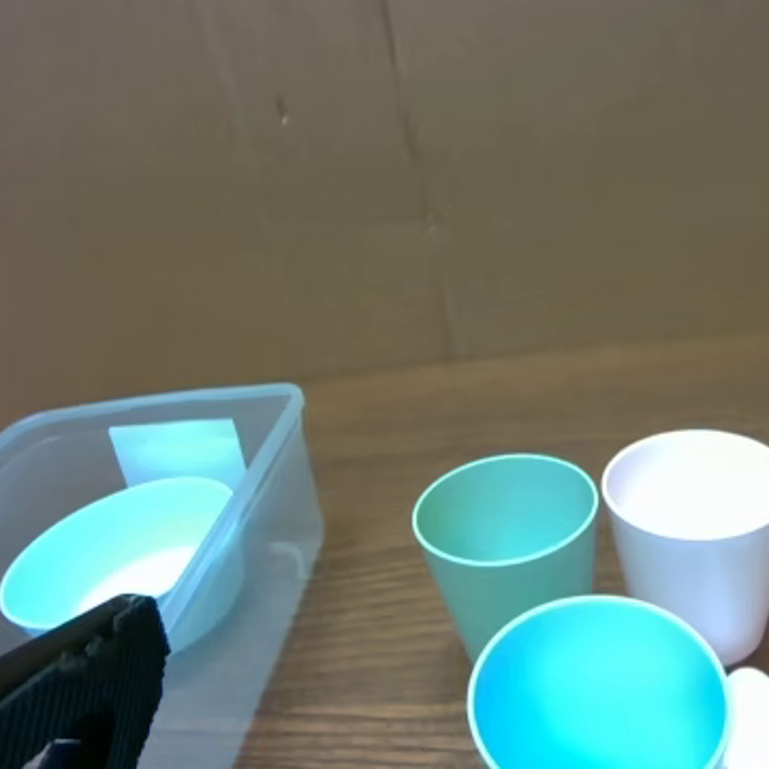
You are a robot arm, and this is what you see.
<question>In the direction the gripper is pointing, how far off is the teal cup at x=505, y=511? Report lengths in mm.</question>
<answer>204 mm.</answer>
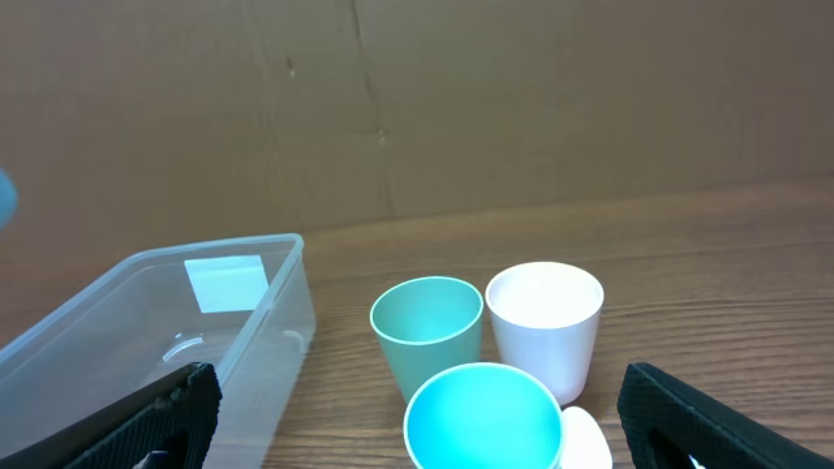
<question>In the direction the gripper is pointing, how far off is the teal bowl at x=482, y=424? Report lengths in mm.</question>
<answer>103 mm.</answer>
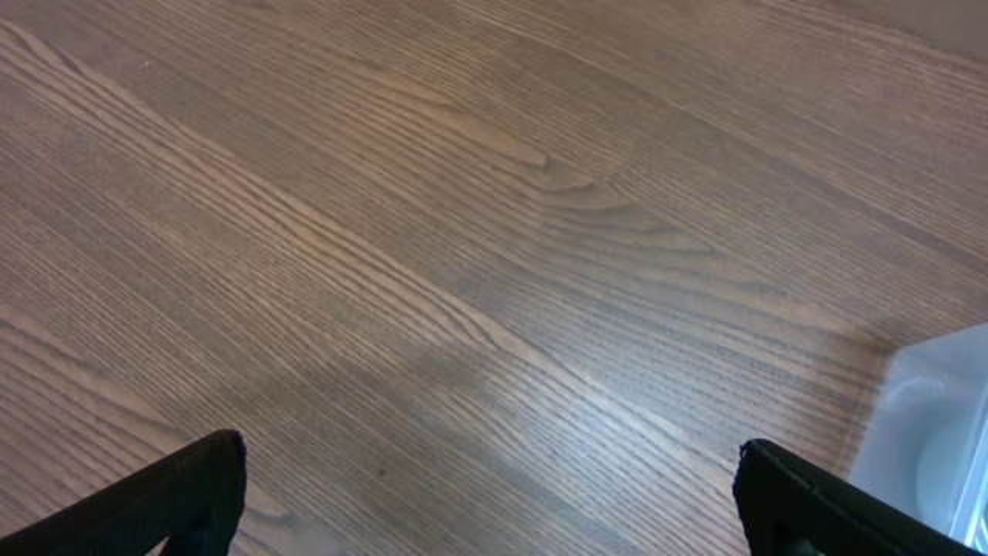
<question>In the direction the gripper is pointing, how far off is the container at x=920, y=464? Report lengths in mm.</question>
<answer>151 mm.</answer>
